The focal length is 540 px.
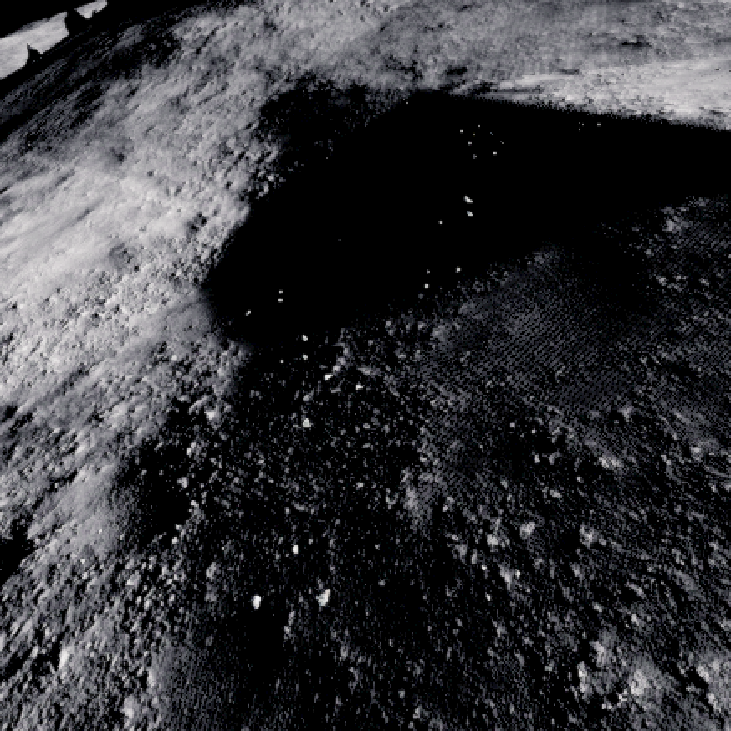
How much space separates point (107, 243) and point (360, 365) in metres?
5.75

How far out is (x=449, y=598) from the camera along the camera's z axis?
81.8 inches

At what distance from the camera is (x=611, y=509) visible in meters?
2.02

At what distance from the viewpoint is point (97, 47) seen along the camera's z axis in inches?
783

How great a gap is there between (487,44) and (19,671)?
10.6 m

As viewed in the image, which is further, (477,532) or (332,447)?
(332,447)

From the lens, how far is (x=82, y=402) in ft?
16.3

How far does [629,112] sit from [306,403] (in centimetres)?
389

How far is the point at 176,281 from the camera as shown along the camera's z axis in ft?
22.7

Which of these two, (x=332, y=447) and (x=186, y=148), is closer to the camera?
(x=332, y=447)

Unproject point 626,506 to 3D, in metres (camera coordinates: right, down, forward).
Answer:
(0.97, 0.51, 2.00)

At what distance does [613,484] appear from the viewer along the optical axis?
6.86ft

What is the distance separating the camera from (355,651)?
83.0 inches

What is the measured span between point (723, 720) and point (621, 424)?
110 centimetres

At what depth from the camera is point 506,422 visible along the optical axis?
263 cm

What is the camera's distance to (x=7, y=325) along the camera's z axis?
644 cm

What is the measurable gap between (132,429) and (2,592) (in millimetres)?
1373

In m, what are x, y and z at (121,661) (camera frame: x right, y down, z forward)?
(-1.10, 1.32, 2.60)

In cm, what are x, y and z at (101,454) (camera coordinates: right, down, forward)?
(-195, 63, 414)

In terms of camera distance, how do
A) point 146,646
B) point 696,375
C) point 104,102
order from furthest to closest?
1. point 104,102
2. point 146,646
3. point 696,375

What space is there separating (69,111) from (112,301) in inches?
391

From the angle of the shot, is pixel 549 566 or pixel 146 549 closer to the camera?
pixel 549 566

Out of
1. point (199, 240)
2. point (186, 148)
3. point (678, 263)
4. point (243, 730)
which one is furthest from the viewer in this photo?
point (186, 148)
